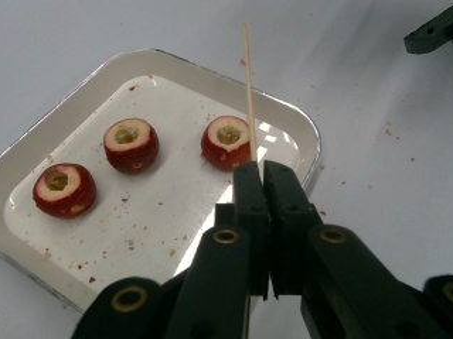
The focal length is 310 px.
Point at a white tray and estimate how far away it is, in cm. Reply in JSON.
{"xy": [133, 238], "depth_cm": 15.8}
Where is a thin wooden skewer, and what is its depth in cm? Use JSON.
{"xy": [245, 30], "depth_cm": 24.7}
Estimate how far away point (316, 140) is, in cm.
17.5
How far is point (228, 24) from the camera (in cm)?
25.7
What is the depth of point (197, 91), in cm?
21.0
